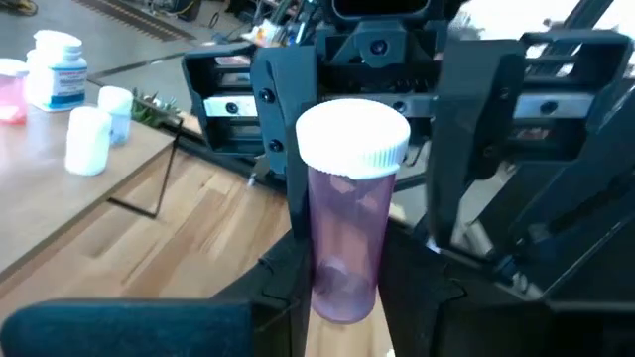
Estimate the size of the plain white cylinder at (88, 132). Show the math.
True size ≈ 6.8 cm
Edge pixels: (85, 175), (91, 107)
Size in the image = √((91 - 85)² + (175 - 107)²) = 68 px
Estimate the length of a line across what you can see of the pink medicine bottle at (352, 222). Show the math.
True size ≈ 6.9 cm
Edge pixels: (352, 99), (352, 322)
Size in the image = 322 - 99 = 223 px
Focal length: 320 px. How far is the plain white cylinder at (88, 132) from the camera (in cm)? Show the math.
Depth = focal length × true size / size in the image = 320 × 6.8 / 68 = 32.0 cm
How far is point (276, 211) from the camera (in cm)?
66.8
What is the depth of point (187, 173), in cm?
64.9
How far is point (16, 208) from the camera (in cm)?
25.9
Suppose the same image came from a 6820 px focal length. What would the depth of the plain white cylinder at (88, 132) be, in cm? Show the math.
Depth = focal length × true size / size in the image = 6820 × 6.8 / 68 = 682.0 cm
